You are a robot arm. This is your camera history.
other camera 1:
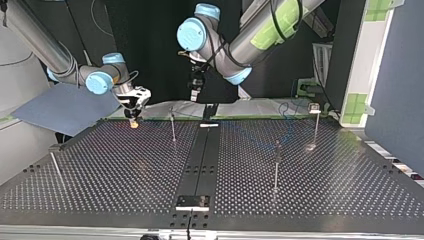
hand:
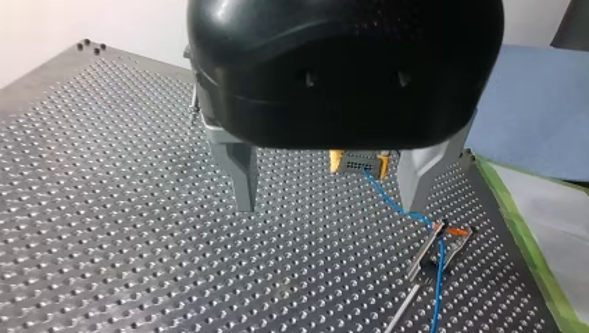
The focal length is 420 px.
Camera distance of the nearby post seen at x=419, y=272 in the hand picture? Close to 35.4 cm.
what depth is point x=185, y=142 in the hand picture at About 62.8 cm.
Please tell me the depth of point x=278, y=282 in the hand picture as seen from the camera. Maybe 45.6 cm.
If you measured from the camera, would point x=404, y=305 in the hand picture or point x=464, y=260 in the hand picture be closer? It's point x=404, y=305 in the hand picture.
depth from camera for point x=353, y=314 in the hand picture 45.0 cm.
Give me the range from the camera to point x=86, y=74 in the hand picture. About 70.9 cm.
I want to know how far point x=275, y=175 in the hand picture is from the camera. It's 62.3 cm away.
